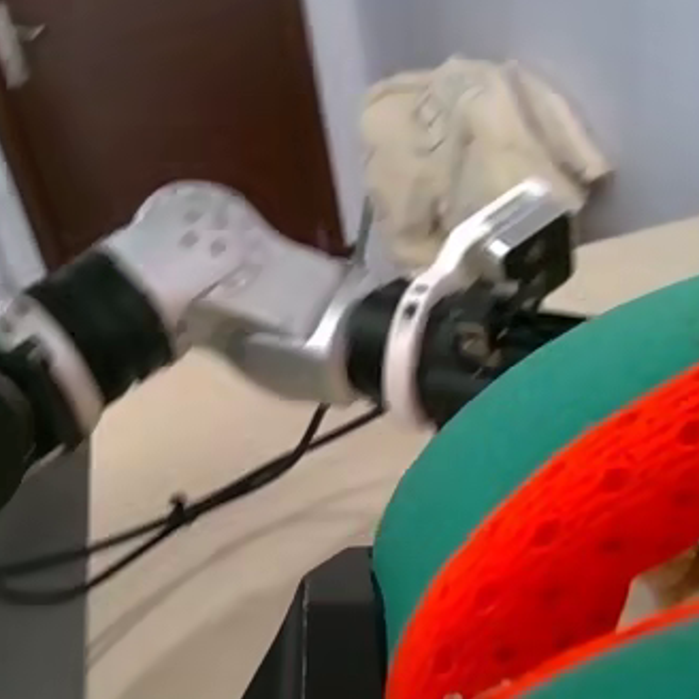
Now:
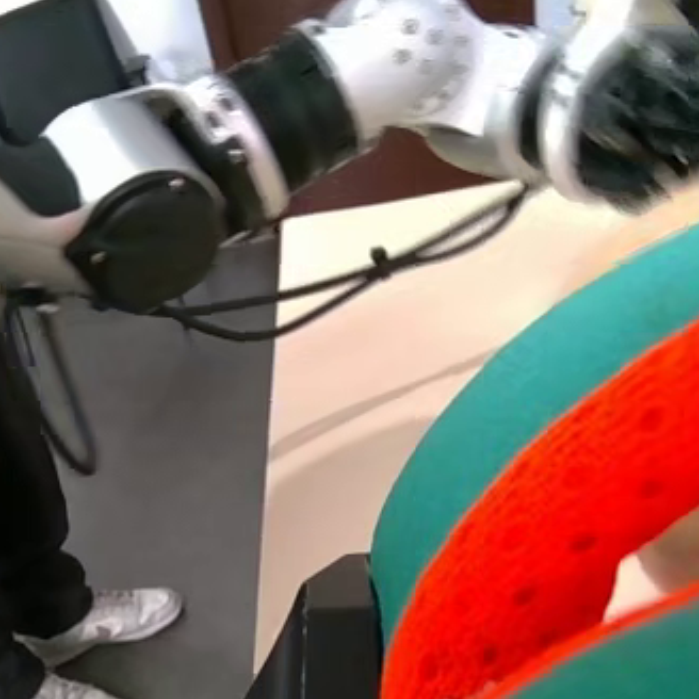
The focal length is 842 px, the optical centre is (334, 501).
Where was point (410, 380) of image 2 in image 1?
[236, 535]
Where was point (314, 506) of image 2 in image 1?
[144, 693]
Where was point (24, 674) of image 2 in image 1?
out of view
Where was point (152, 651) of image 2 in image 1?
out of view
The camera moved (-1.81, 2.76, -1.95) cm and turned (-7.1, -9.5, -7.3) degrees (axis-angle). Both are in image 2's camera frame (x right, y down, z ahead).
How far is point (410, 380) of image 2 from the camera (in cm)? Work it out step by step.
Same point in image 1: (236, 535)
Lens distortion: small
With the camera's turn undone = (236, 535) rotated by (7.1, 9.5, 7.3) degrees = (379, 427)
Shift in y = 427 − 380 = 47 px
Pixels from centre = 427 − 501 = -74 px
Depth = (focal length × move down − pixels from centre × move ahead) ÷ shift = (842 × 2.76 − (-74) × (-1.95)) ÷ 47 = (2323.92 − 144.3) ÷ 47 = 2179.62 ÷ 47 = 46.4 cm
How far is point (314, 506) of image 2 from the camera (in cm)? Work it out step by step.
Same point in image 1: (144, 693)
Lens distortion: small
With the camera's turn undone = (144, 693) rotated by (7.1, 9.5, 7.3) degrees = (273, 567)
Shift in y = 567 − 506 = 61 px
Pixels from centre = 567 − 501 = 66 px
Depth = (focal length × move down − pixels from centre × move ahead) ÷ shift = (842 × 2.76 − 66 × (-1.95)) ÷ 61 = (2323.92 − (-128.7)) ÷ 61 = 2452.62 ÷ 61 = 40.2 cm
